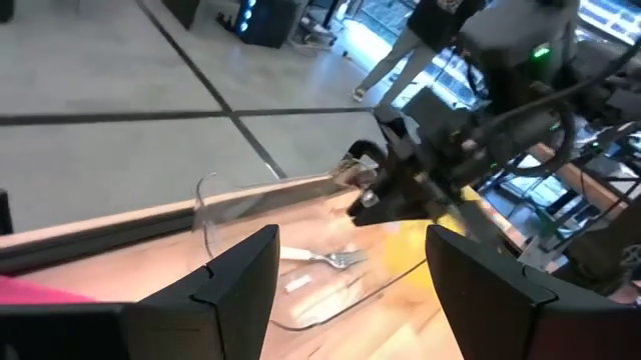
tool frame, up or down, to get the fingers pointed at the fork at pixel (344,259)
down
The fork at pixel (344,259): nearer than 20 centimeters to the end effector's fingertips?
no
